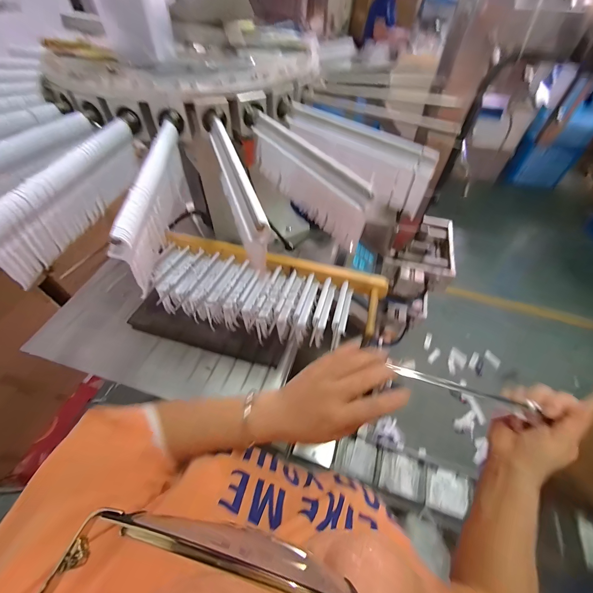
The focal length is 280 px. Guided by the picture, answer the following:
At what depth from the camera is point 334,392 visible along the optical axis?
0.904ft

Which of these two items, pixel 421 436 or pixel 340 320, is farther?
pixel 421 436

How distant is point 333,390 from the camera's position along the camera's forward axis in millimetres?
277

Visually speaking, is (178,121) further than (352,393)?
Yes

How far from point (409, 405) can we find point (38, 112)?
152.8 centimetres

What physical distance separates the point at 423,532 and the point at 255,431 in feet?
2.880

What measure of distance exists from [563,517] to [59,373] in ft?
6.687

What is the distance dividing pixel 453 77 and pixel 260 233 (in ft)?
1.725

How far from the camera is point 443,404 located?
1249 mm

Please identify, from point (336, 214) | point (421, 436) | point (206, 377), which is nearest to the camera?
point (336, 214)

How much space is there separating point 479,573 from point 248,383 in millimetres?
370

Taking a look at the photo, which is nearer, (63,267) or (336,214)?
(336,214)

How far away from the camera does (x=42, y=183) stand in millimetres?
247

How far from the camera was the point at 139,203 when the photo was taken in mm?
237

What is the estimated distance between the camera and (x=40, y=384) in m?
1.242

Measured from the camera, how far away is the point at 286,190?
0.368 meters

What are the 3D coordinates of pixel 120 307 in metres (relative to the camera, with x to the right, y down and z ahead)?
(-0.340, 0.022, 0.534)

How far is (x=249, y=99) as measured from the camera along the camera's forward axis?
0.351 metres

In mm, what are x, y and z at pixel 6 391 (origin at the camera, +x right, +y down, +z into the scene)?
(-1205, 395, 1146)

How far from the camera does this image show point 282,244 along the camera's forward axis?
2.192ft

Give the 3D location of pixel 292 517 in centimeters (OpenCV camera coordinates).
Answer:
(-0.4, 20.5, 25.7)

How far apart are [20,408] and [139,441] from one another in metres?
1.431

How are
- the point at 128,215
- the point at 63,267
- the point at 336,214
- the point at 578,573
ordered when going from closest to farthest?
1. the point at 128,215
2. the point at 336,214
3. the point at 578,573
4. the point at 63,267
